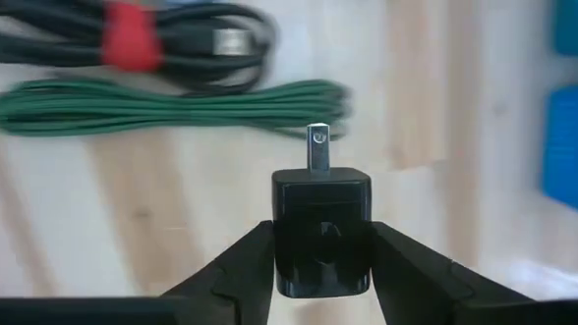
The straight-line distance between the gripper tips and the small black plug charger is 1.3 cm.
